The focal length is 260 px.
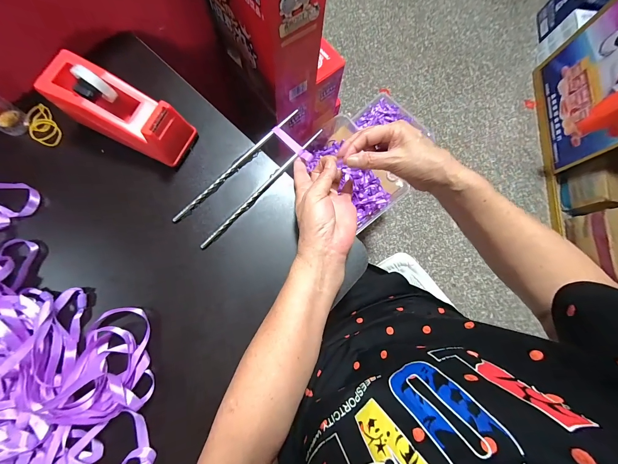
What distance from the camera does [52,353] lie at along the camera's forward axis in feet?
0.960

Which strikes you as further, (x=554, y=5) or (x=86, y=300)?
(x=554, y=5)

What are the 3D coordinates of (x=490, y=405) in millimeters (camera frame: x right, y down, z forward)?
(128, 122, 185)

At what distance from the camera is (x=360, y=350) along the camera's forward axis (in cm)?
35.0

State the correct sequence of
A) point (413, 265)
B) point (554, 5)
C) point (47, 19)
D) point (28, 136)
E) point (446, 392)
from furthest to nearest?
point (554, 5), point (413, 265), point (28, 136), point (47, 19), point (446, 392)

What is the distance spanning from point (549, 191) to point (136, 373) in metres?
1.673

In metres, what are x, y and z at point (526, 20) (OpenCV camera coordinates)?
(1.284, -1.245, 1.556)

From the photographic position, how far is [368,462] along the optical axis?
211 millimetres

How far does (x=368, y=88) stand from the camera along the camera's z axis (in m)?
1.350

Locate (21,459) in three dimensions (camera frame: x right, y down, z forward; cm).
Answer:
(-30.1, 23.7, 27.6)

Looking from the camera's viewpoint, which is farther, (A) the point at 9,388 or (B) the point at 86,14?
(B) the point at 86,14

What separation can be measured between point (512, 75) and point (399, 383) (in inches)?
73.03

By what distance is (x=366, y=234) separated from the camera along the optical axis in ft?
3.722

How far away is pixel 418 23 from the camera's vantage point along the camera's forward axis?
150.1 cm

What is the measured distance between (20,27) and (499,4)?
224.6 cm

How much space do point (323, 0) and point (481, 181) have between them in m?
0.352

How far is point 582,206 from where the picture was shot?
1136 millimetres

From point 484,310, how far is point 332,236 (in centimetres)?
114.3

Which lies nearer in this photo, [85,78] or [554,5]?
[85,78]

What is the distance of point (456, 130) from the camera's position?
131.9 cm

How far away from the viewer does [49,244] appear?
331 millimetres

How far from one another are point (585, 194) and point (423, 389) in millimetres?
1498

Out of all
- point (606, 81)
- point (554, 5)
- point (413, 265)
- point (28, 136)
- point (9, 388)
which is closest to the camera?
point (9, 388)
